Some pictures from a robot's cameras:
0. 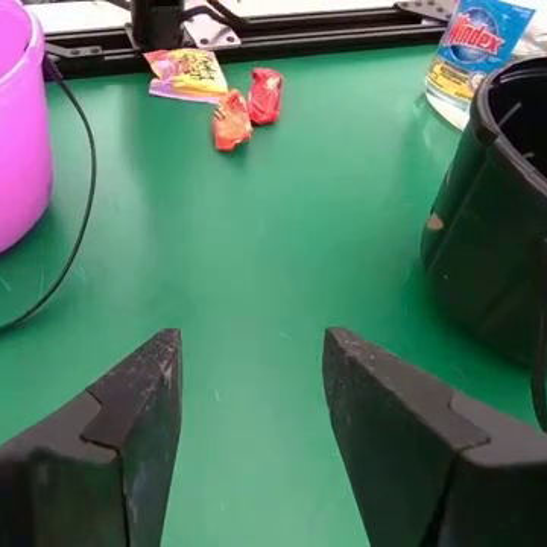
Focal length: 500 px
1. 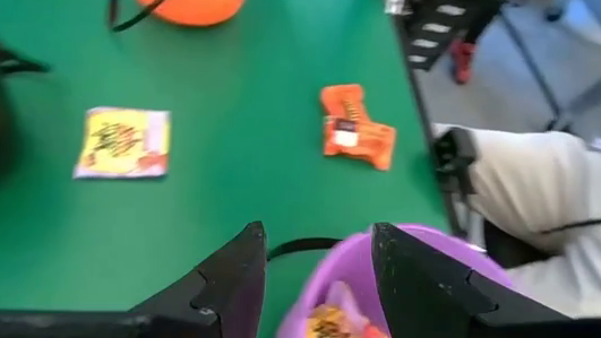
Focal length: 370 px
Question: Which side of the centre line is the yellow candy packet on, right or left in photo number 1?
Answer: left

